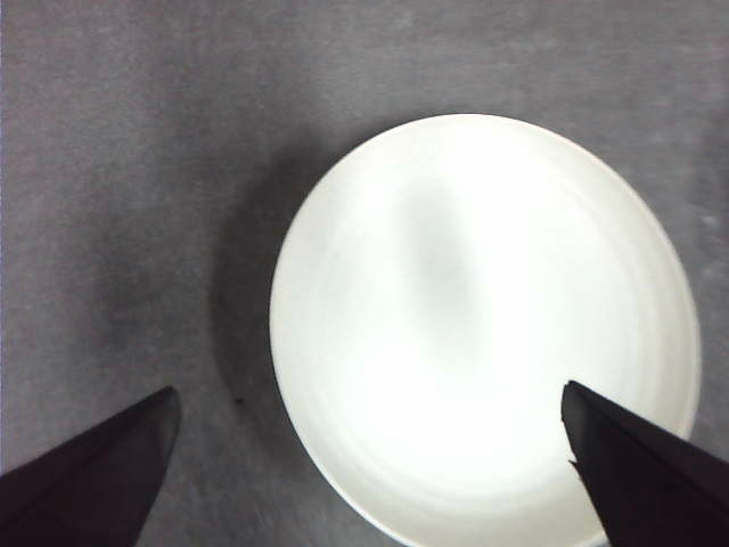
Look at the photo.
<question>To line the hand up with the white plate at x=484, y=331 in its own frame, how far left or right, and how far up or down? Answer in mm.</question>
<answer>Right 55 mm, down 47 mm.</answer>
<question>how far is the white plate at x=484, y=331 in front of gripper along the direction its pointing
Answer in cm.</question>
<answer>Approx. 12.9 cm.</answer>
